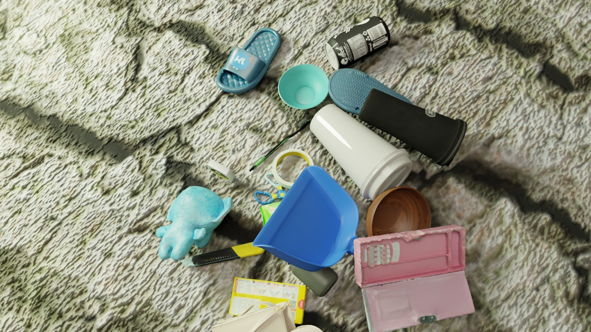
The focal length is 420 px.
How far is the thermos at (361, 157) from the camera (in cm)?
91.8
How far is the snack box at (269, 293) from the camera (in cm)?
87.1
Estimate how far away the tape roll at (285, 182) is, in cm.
96.0
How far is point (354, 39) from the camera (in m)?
0.987
